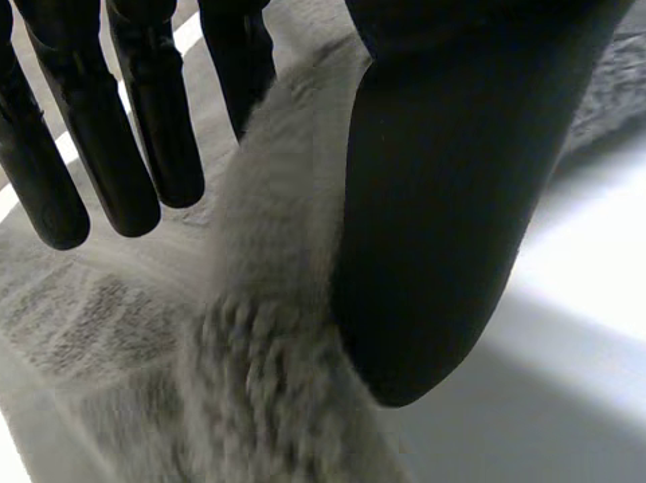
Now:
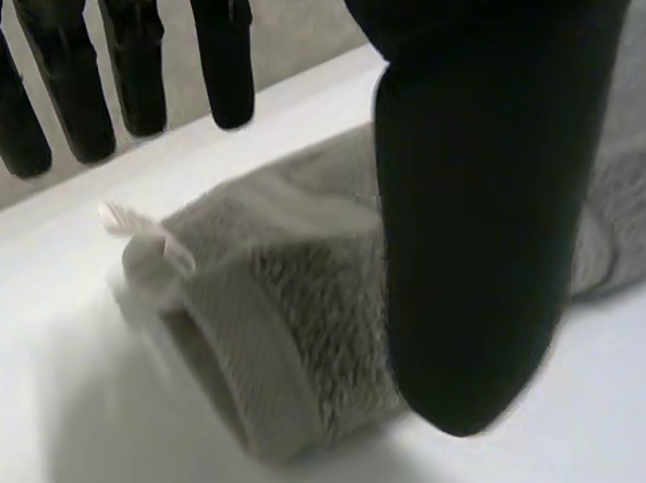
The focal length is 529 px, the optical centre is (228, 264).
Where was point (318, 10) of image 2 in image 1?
out of view
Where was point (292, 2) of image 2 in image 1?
out of view
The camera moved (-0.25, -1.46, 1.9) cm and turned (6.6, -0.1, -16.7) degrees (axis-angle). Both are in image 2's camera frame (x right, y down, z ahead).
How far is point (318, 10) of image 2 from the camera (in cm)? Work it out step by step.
In image 1: out of view, so can't triangulate
Depth ≈ 66.4 cm
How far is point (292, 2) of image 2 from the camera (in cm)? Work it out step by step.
In image 1: out of view, so can't triangulate
Depth ≈ 64.9 cm
